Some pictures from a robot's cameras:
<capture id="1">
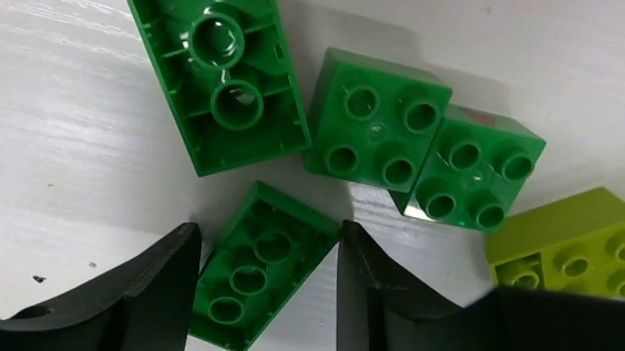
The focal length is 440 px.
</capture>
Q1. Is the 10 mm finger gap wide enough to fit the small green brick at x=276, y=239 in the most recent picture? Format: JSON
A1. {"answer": false}

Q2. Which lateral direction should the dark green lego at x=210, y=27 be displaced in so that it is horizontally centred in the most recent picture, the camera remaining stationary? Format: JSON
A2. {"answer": "right"}

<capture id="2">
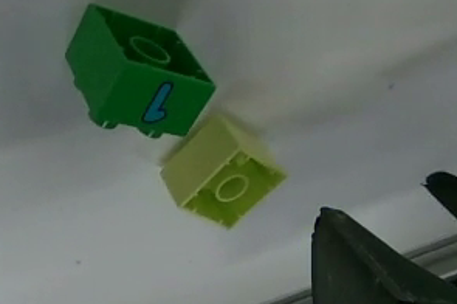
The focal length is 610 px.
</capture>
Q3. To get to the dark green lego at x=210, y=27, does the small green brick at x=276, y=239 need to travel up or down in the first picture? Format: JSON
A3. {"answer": "up"}

